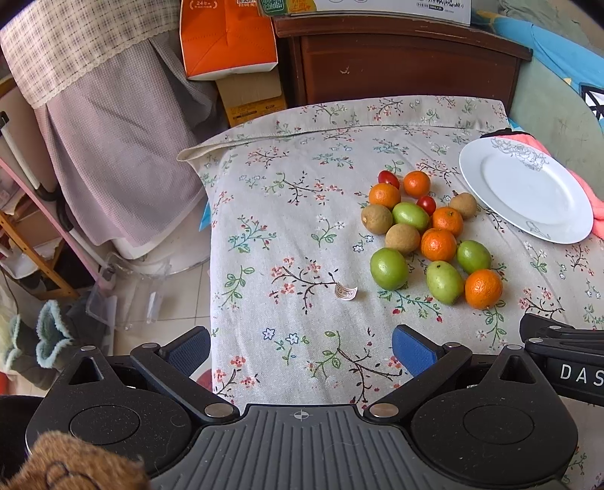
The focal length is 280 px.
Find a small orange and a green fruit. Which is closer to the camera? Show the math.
Small orange: at (483, 285), depth ≈ 17.6 cm
Green fruit: at (389, 266), depth ≈ 20.2 cm
Comparison: 17.6 < 20.2
Closer: small orange
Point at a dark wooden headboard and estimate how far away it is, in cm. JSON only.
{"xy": [332, 58], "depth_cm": 34.6}
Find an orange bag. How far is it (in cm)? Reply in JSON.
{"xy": [225, 36], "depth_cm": 36.3}
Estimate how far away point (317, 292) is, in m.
0.221
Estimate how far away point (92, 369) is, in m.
0.073
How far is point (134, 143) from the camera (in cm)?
41.2
